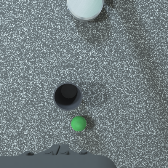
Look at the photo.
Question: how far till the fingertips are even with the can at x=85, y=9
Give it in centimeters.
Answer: about 32.7 cm

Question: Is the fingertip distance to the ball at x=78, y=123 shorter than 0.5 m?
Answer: yep

